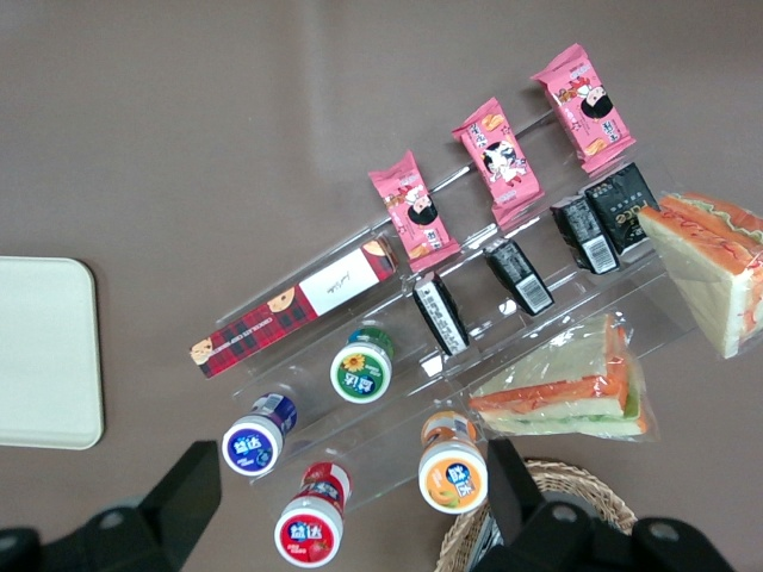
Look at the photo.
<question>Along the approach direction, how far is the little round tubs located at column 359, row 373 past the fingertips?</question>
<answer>10.1 in</answer>
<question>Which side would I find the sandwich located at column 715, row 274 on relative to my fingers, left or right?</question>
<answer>Right</answer>
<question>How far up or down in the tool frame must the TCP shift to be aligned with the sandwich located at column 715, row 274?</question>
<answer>Up 1.6 in</answer>
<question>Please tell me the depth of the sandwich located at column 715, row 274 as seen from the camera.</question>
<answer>12.4 in</answer>
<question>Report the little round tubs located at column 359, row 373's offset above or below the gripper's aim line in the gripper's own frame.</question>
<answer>Down 2.3 in</answer>
